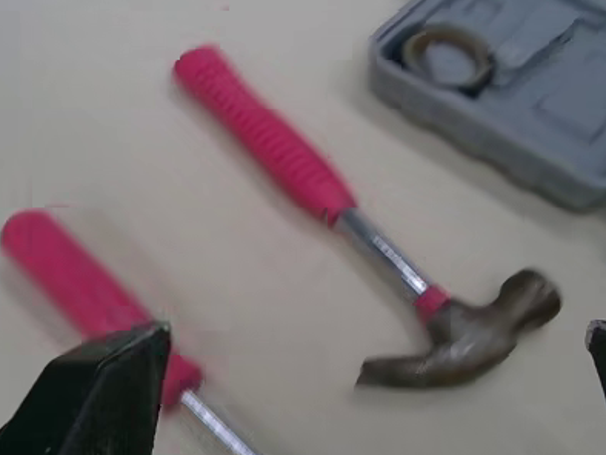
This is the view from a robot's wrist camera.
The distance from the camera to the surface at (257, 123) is 24.1 cm.
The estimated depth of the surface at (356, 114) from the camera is 26.3 cm.
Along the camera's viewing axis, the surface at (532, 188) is 24.3 cm out.
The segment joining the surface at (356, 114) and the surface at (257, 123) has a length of 4.7 cm.
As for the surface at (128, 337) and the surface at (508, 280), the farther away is the surface at (508, 280).
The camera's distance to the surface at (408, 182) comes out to 24.3 cm.
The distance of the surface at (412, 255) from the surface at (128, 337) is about 14.9 cm.
